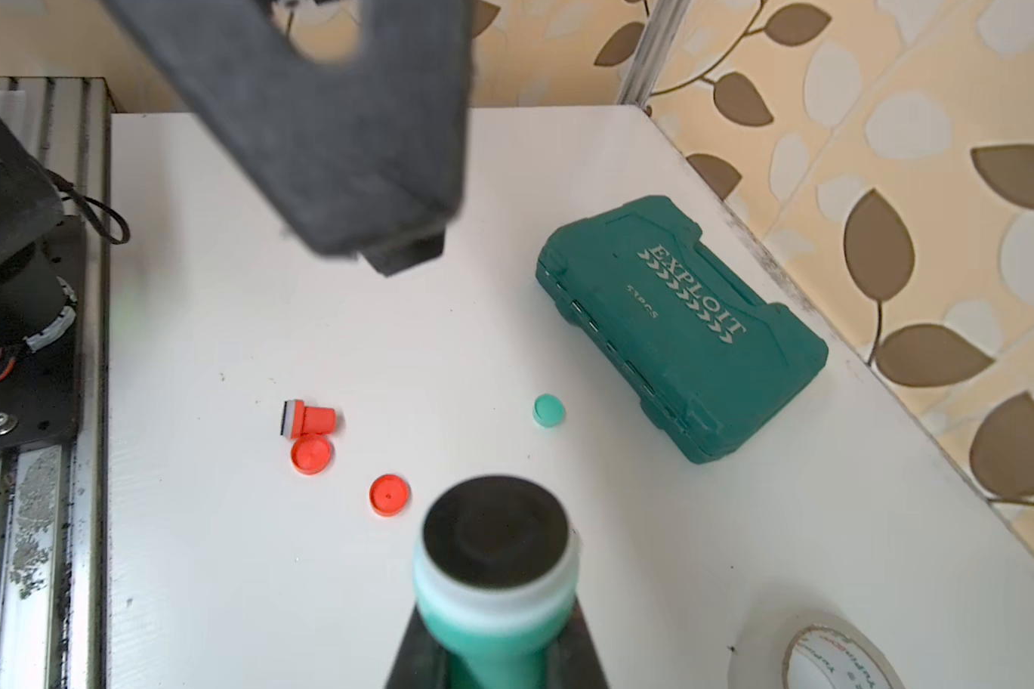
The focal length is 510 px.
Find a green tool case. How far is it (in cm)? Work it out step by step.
Position in the image: (683, 330)
Opposite edges: (580, 220), (772, 416)
Size in pixels = sqrt((772 - 580)^2 + (416 - 220)^2) = 274 px
Actual size ≈ 23.8 cm
Depth = focal length * actual size / size in pixels = 510 * 23.8 / 274 = 44.3 cm
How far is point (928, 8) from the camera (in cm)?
47.8
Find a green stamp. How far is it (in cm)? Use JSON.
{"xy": [494, 612], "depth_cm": 7.4}
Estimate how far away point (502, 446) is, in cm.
40.5
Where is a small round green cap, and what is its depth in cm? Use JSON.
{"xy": [548, 412], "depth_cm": 43.0}
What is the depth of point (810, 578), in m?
0.397
